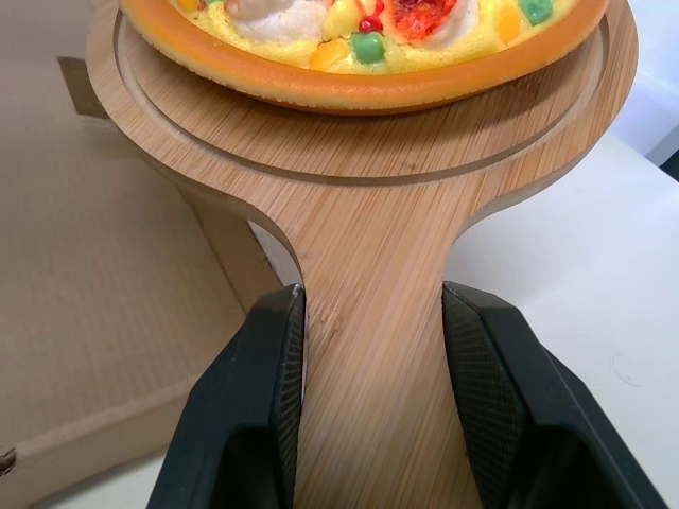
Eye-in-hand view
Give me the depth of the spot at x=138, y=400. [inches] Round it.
6 inches.
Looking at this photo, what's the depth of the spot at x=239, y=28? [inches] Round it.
5 inches.
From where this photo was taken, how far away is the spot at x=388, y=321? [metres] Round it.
0.09 metres.
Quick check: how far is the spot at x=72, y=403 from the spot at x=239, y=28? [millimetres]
146 millimetres.
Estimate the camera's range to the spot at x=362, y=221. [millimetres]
111 millimetres.
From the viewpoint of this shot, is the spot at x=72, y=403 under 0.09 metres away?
No.
